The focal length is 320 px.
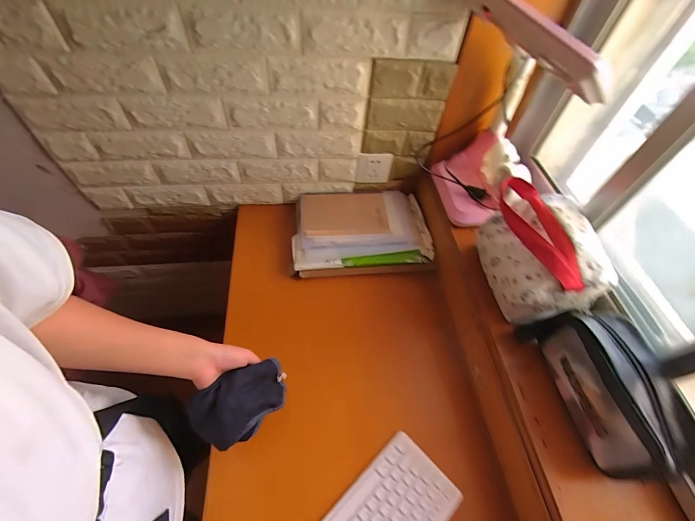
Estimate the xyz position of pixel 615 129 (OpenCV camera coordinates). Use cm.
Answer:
(66.2, -32.4, 79.9)

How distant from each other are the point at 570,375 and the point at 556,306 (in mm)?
108

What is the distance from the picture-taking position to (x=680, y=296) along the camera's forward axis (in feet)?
1.576

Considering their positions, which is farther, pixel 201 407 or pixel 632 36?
pixel 632 36

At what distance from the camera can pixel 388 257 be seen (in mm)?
761

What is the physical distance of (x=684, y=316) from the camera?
18.61 inches

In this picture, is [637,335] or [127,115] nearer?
[637,335]

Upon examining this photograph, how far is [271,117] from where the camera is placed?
0.693 metres

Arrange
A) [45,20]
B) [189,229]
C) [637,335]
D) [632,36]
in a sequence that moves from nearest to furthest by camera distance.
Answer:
[637,335], [45,20], [632,36], [189,229]

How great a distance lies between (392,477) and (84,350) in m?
0.484

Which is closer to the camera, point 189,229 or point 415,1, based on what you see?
point 415,1

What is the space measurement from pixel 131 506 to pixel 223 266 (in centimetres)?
82.9

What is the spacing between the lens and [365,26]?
56.7cm

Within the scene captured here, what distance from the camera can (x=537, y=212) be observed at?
1.854 feet

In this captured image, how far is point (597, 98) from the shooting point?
405 millimetres

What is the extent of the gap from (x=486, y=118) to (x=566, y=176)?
1.086 ft

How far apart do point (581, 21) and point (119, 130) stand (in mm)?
924

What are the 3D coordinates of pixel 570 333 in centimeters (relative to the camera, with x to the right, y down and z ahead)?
(34.2, 11.1, 49.6)

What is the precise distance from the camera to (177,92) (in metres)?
0.640

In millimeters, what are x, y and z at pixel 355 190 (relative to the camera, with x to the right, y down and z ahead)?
(22, -193, 885)

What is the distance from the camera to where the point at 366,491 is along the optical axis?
20.45 inches

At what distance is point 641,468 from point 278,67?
828mm

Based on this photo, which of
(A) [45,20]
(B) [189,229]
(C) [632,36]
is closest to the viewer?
(A) [45,20]
